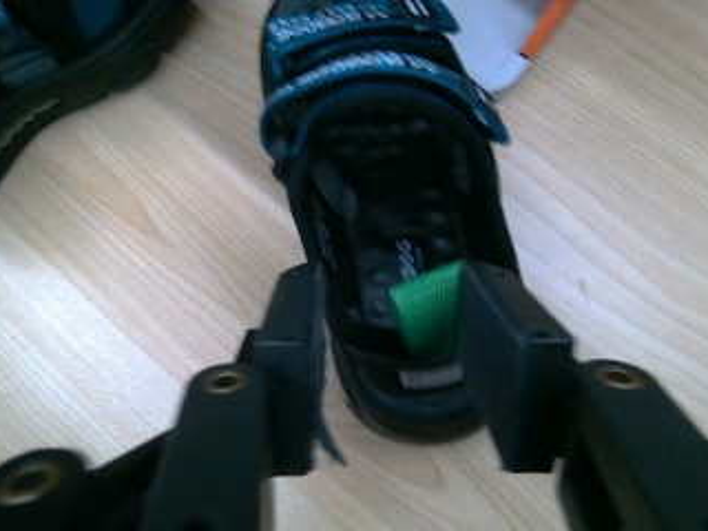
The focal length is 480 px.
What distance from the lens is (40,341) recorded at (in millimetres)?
194

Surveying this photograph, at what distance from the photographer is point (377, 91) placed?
141 millimetres

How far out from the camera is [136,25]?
20.4 cm

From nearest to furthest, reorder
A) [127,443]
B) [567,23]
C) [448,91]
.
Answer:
1. [448,91]
2. [127,443]
3. [567,23]

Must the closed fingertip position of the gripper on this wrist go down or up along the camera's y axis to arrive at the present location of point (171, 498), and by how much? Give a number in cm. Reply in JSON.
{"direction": "down", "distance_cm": 1.7}

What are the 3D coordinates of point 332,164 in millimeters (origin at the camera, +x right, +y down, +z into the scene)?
(-7, -31, 149)

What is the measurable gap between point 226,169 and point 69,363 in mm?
103

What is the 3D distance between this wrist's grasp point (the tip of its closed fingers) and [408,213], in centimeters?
4.5

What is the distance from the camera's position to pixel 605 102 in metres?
0.228

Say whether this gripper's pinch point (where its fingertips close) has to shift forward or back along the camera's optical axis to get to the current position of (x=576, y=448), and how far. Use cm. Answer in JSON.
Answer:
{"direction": "back", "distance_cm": 4.5}

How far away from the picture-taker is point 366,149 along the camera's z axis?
5.86 inches

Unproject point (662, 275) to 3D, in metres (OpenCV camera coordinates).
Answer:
(0.134, 0.004, 0.208)

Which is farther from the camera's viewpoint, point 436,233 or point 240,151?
point 240,151

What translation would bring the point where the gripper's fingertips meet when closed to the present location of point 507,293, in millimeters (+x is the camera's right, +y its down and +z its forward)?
(19, -2, -28)

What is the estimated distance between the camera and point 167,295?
200 millimetres

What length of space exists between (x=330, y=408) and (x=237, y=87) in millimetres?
151

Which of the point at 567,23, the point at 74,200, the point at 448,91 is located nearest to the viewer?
the point at 448,91

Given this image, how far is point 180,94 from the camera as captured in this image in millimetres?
223

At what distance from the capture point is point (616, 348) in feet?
0.657

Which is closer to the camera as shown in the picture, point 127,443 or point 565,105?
point 127,443

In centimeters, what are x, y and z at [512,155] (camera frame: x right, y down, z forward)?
(7.2, -5.0, 22.0)

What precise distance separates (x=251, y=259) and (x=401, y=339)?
9.4cm

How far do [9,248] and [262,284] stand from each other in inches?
4.30

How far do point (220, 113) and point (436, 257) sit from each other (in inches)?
5.18

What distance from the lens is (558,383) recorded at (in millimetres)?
71

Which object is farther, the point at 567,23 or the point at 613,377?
the point at 567,23

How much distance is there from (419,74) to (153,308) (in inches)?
5.47
